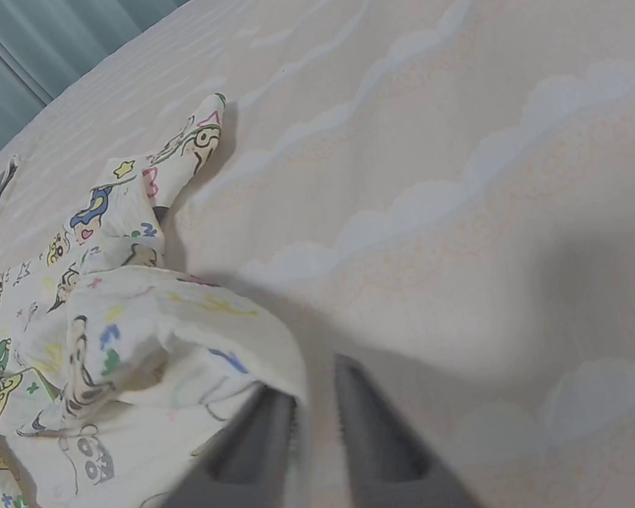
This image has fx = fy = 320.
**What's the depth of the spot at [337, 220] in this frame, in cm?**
13cm.

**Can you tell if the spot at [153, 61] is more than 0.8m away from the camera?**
Nope.

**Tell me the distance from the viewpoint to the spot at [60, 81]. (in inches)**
42in.

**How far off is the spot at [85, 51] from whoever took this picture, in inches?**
39in.

